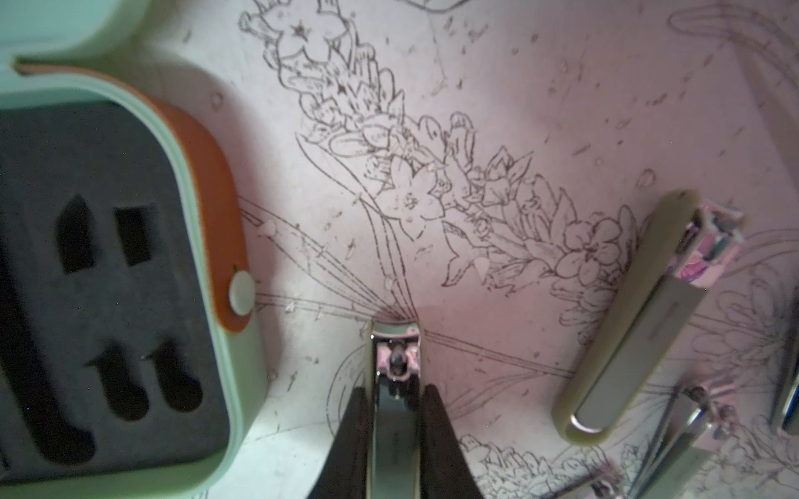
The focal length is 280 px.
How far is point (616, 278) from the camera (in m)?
0.096
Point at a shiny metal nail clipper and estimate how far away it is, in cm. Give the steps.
Position in the image: (395, 342)
Opposite edges: (373, 410), (418, 410)
Size in pixels = 418 - 373 = 45 px
Physical size ≈ 1.4 cm
Depth = focal length × physical size / size in pixels = 280 × 1.4 / 45 = 8.7 cm
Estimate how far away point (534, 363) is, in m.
0.100
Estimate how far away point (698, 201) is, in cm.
8.3
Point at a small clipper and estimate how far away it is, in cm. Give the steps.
Position in the image: (692, 241)
Opposite edges: (586, 444), (711, 201)
Size in pixels = √((711 - 586)² + (444 - 201)²) = 273 px
Physical size ≈ 8.4 cm
Depth = focal length × physical size / size in pixels = 280 × 8.4 / 273 = 8.6 cm
